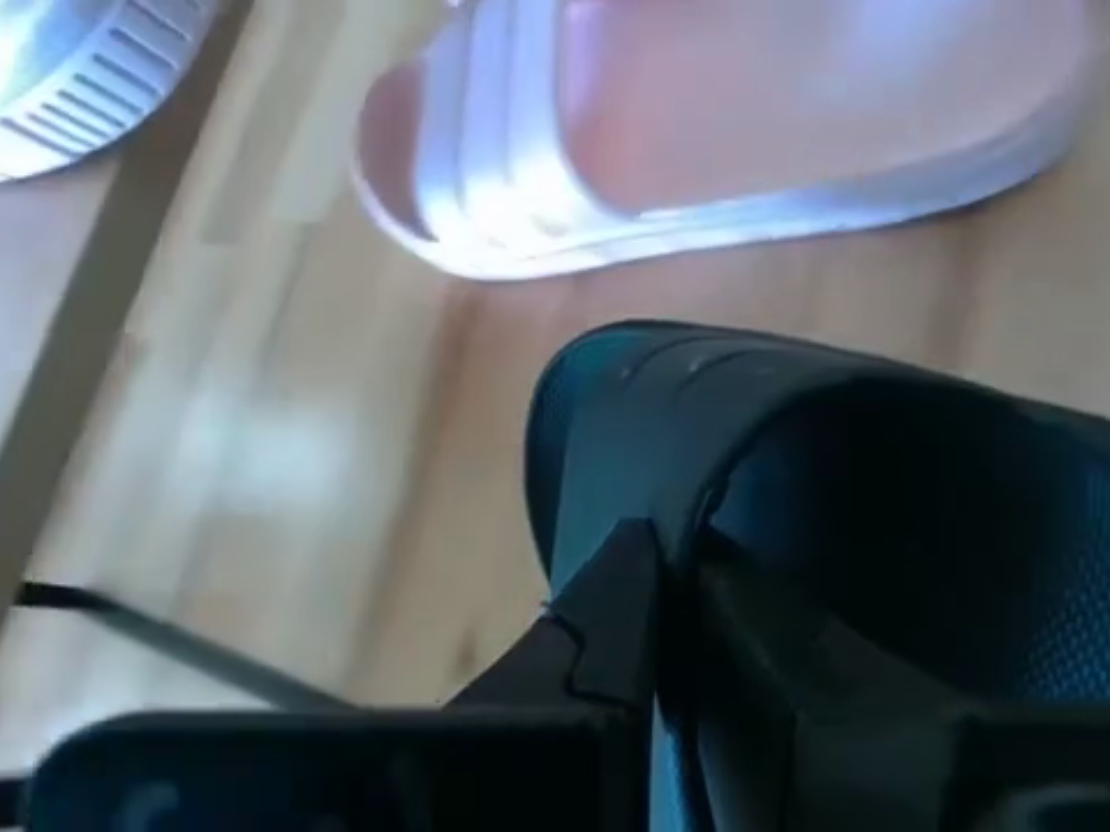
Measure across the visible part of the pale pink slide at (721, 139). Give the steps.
True span: about 23.9 cm
Opposite edges: (359, 139), (1071, 139)
Span in the image = 1071 - 359 = 712 px
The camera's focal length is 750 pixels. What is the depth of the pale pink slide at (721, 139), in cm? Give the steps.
Depth = focal length * true span / span in the image = 750 * 23.9 / 712 = 25.2 cm
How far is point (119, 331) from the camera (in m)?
0.385
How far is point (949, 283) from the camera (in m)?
0.218
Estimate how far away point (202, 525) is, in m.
0.316
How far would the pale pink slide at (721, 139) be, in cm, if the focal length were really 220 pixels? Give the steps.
Depth = focal length * true span / span in the image = 220 * 23.9 / 712 = 7.4 cm
